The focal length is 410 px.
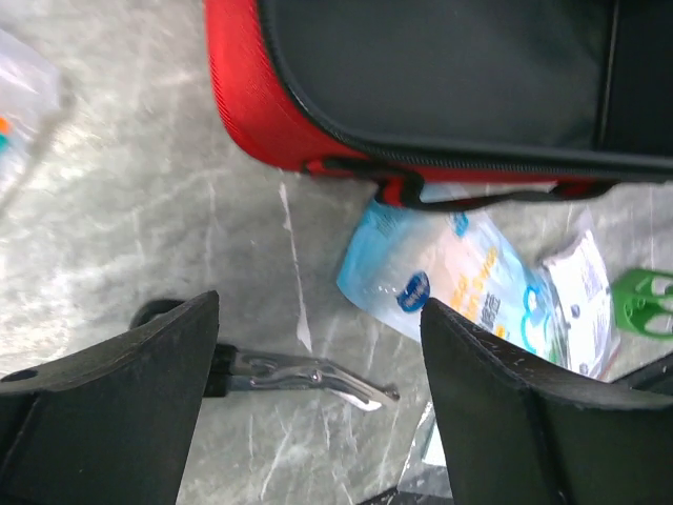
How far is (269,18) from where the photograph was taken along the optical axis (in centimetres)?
10.1

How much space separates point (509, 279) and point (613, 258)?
11.5 cm

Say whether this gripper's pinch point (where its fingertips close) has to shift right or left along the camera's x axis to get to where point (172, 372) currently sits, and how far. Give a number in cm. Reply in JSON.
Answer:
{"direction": "left", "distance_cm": 3.7}

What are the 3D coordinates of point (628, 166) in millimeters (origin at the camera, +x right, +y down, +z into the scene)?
(121, -36, 168)

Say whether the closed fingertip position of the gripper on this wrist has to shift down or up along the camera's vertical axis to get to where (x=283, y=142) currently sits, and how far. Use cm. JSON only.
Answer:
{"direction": "up", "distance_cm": 5.7}

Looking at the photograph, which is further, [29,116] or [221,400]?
[221,400]

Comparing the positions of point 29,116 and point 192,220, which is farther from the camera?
point 192,220

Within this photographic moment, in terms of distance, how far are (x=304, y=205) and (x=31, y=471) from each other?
155mm

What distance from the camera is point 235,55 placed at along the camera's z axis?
131 mm

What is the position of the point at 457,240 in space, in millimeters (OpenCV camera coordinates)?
(69, -8, 231)

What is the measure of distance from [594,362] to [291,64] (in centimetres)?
27.7

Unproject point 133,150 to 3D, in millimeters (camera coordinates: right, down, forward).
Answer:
(-84, -43, 170)

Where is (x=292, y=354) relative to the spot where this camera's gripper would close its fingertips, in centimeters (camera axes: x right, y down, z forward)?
(-1.6, 3.3, 6.2)

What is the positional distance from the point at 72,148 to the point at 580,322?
302mm

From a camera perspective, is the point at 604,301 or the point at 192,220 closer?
the point at 192,220

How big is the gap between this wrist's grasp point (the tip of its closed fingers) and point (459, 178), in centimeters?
7.1

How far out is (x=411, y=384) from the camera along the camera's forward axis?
9.61 inches

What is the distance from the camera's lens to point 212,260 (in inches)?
7.43

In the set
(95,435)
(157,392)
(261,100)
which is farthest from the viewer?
(261,100)

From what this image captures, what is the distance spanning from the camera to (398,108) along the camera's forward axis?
206 mm

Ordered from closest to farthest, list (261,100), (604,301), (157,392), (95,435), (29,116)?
(95,435), (157,392), (261,100), (29,116), (604,301)

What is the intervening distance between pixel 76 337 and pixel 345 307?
0.124 metres

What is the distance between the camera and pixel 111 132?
0.166m

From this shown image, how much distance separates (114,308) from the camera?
175mm

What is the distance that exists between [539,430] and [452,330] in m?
0.046

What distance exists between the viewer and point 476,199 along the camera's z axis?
0.179 m

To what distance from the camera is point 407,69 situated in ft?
0.674
